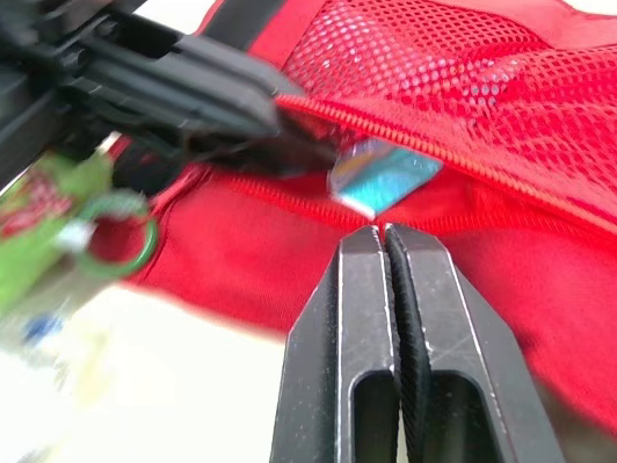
distance from camera to the small shiny foil packet at 380,174? Use centimetres.

13.0 cm

What's the range from the camera to the spot at pixel 131,349? Use centimetres.

12.5 cm

Give me the difference in range between the spot at pixel 62,210 and the spot at pixel 365,233, the first being farther. Use centimetres.

5.1 cm

